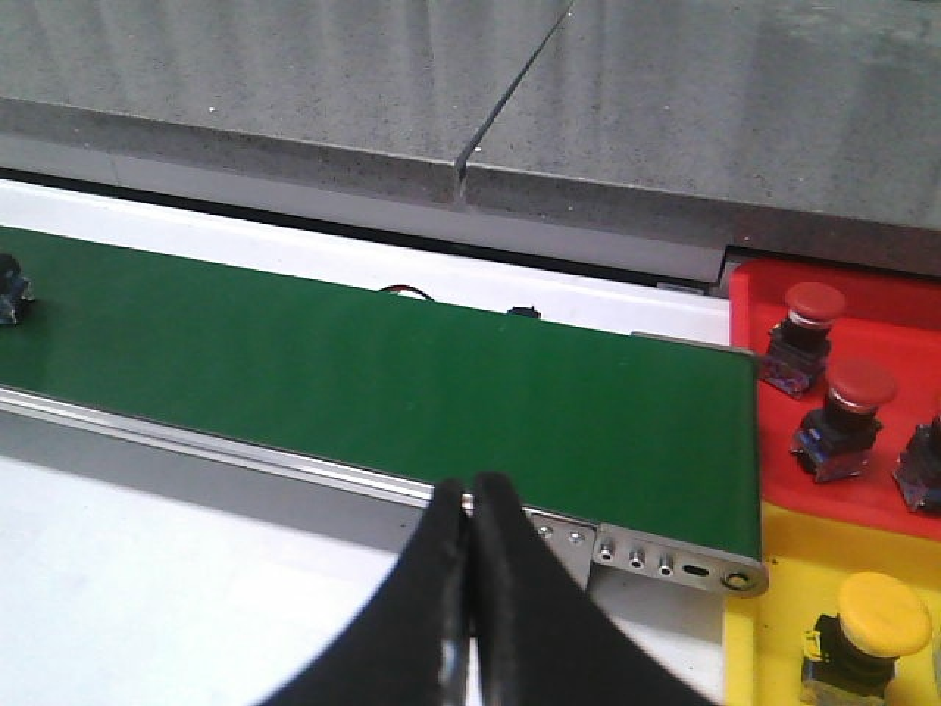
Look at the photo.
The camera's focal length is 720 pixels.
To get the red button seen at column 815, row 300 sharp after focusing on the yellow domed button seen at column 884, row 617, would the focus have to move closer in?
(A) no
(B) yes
A

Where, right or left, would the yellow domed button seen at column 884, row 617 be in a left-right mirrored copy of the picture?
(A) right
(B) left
B

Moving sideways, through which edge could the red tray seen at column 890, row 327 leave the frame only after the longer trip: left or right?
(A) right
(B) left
B

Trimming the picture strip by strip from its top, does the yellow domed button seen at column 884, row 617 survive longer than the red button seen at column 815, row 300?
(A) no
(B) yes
B

